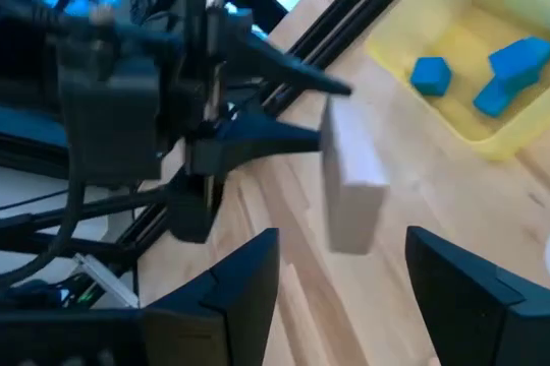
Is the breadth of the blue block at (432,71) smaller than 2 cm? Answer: no
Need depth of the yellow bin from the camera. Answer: Looks like 37.5 cm.
